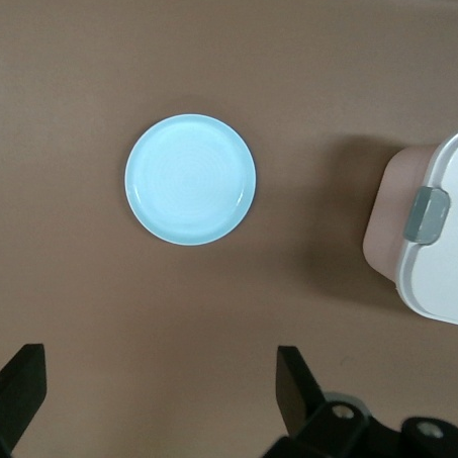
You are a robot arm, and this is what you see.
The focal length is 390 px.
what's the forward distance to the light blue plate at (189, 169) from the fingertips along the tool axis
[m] 0.414 metres
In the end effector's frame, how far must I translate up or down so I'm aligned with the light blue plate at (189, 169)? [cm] Up by 9.9 centimetres
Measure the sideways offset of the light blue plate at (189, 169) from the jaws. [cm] Right by 1.6 centimetres
